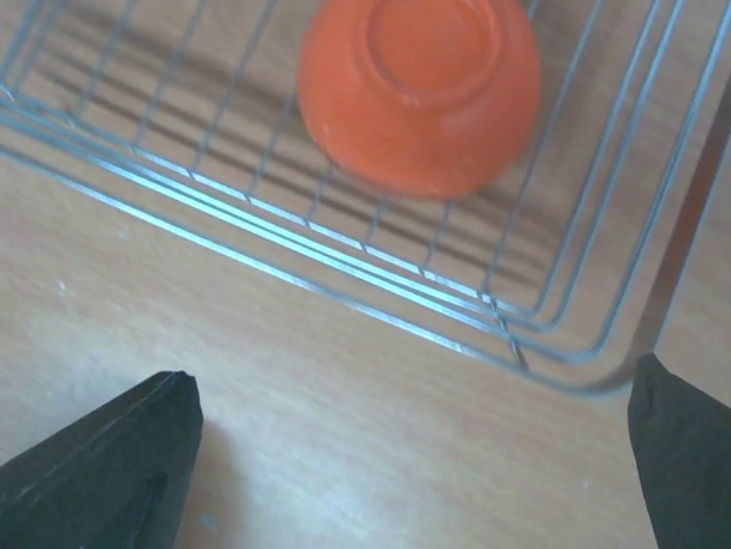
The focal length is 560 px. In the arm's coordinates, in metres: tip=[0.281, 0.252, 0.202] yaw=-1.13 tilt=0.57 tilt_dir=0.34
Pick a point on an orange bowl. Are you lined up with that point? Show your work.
Orange bowl: at (421, 64)
Going straight down, the gripper lands at: (393, 317)
Offset right in the picture ≈ 0.008 m
Offset up in the picture ≈ 0.104 m
Picture right, in the arm's axes = (cos(yaw), sin(yaw)) = (cos(-1.13), sin(-1.13)) = (0.427, -0.904)
Picture up, in the arm's axes = (-sin(yaw), cos(yaw)) = (0.904, 0.427)
Move = offset right * picture right + offset up * picture up = 0.008 * (0.427, -0.904) + 0.104 * (0.904, 0.427) = (0.097, 0.037) m
New position = tip + move = (0.281, 0.252) + (0.097, 0.037) = (0.378, 0.289) m
Distance to move = sqrt(0.097^2 + 0.037^2) = 0.104 m
Lined up (within 0.02 m)? 0.104 >= 0.02, so no
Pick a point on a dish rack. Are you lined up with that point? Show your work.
Dish rack: at (139, 10)
Going straight down, the gripper lands at: (393, 317)
Offset right in the picture ≈ -0.136 m
Offset up in the picture ≈ 0.159 m
Picture right, in the arm's axes = (cos(yaw), sin(yaw)) = (cos(-1.13), sin(-1.13)) = (0.427, -0.904)
Picture up, in the arm's axes = (-sin(yaw), cos(yaw)) = (0.904, 0.427)
Move = offset right * picture right + offset up * picture up = -0.136 * (0.427, -0.904) + 0.159 * (0.904, 0.427) = (0.086, 0.191) m
New position = tip + move = (0.281, 0.252) + (0.086, 0.191) = (0.367, 0.443) m
Distance to move = sqrt(0.086^2 + 0.191^2) = 0.209 m
Lined up (within 0.02 m)? 0.209 >= 0.02, so no
